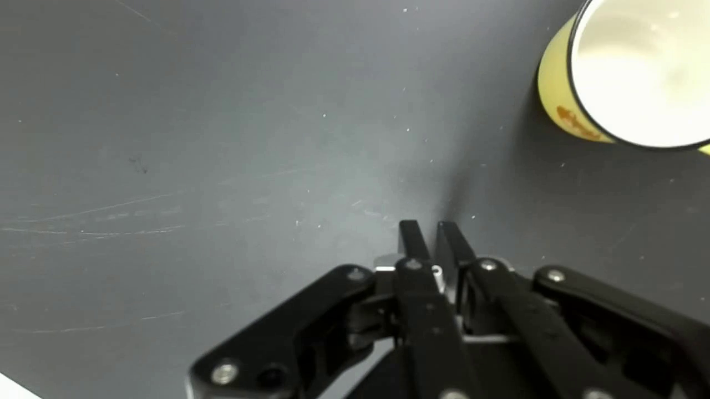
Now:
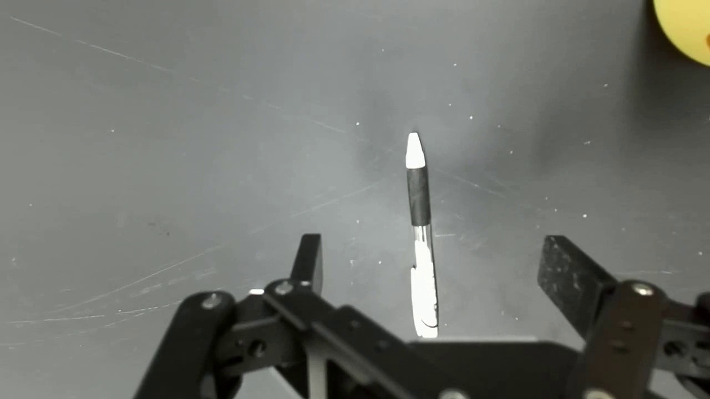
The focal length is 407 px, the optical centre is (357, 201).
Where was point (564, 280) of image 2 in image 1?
on the gripper
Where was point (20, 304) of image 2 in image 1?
out of view
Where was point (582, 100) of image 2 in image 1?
[484, 135]
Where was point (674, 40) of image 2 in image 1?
[545, 108]
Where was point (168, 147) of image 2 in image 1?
[163, 99]
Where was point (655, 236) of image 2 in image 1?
[515, 241]
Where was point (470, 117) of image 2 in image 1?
[408, 130]
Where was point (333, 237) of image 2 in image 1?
[285, 199]
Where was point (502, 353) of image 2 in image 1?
on the gripper
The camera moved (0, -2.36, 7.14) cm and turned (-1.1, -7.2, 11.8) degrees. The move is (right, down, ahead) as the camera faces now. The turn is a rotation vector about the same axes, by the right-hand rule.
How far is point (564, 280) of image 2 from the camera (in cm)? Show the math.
In image 1: it moves with the camera, so can't triangulate
Depth ≈ 14.2 cm
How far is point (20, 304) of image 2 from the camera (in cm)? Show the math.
In image 1: out of view, so can't triangulate
Depth ≈ 36.3 cm
